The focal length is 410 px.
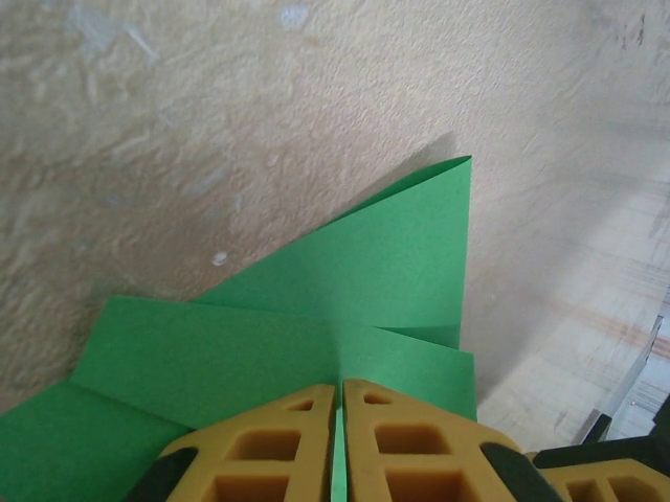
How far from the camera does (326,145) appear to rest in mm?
70

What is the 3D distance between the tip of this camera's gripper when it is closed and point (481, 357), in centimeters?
7.8

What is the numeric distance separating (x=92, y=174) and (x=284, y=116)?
0.092ft

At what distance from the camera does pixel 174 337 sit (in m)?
0.060

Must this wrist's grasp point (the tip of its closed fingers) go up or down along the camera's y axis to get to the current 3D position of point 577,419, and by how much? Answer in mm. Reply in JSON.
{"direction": "down", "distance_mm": 115}

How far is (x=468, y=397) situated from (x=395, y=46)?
0.103 meters

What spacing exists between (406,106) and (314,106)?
2.3 cm

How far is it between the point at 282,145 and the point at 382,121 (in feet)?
0.076

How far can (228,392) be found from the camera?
0.070 meters

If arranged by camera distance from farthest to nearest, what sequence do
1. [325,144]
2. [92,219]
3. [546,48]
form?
[546,48] > [325,144] > [92,219]

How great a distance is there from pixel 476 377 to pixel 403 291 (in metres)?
0.079

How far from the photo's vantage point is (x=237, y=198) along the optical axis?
6.1 centimetres

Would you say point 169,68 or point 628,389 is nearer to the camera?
point 169,68

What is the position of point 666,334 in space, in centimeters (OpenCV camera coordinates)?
(48.1, 12.3, 57.9)

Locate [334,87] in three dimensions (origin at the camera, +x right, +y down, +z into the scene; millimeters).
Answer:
(1, -27, 67)

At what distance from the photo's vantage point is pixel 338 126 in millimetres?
70

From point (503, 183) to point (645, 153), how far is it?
0.159 m

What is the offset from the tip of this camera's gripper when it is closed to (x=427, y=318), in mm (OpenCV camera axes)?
(25, -16, 13)

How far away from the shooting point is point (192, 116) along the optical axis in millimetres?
53

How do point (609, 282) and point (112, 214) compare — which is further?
point (609, 282)

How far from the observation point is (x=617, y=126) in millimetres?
171

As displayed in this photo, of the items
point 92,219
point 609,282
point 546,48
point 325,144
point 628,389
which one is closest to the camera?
point 92,219

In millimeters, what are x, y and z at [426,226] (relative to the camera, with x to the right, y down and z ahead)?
(21, -5, 91)

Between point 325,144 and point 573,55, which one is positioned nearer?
point 325,144

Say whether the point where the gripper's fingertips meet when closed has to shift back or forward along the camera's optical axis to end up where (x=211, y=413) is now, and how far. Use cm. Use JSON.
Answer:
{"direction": "back", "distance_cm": 2.5}

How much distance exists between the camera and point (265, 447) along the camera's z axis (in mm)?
72

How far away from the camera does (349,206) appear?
7.8 cm
